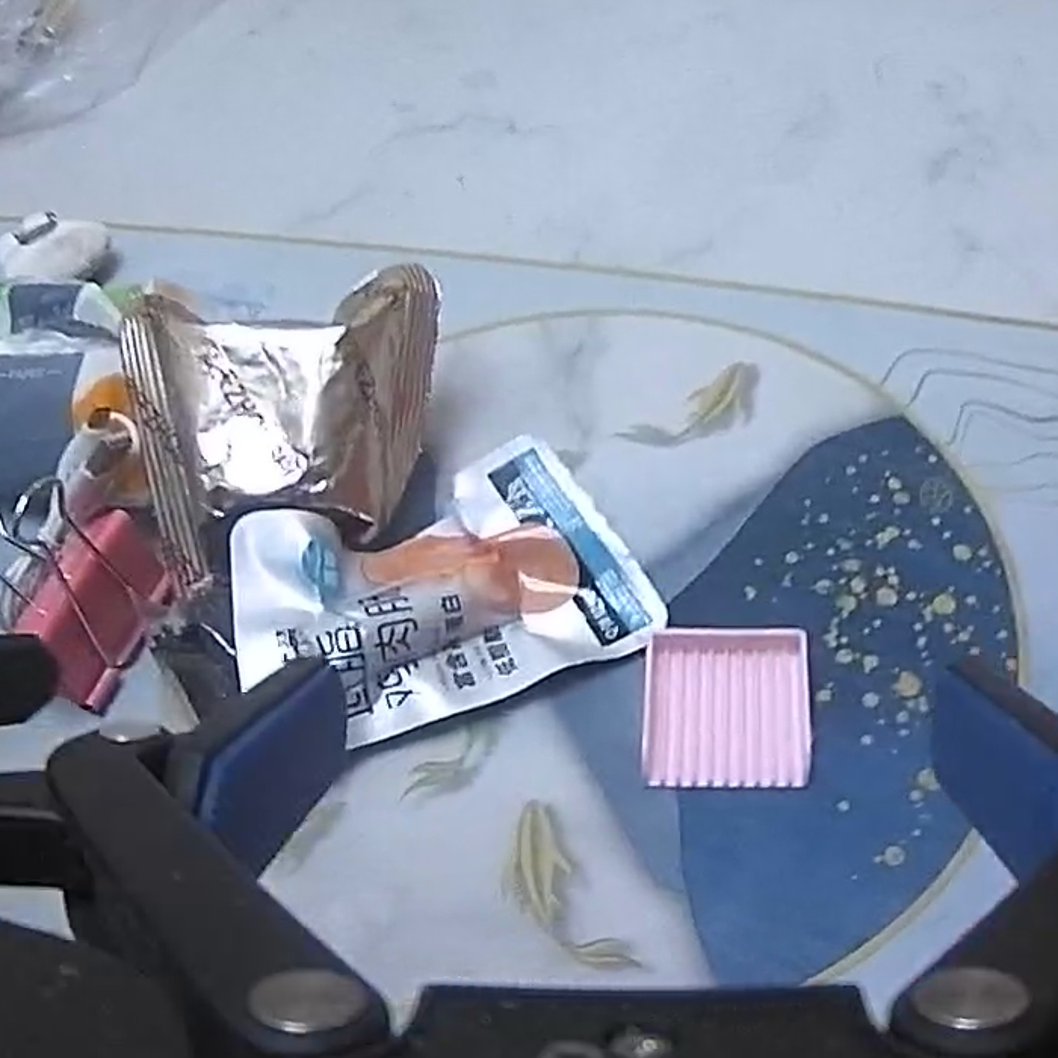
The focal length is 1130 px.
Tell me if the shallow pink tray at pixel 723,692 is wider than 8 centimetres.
no
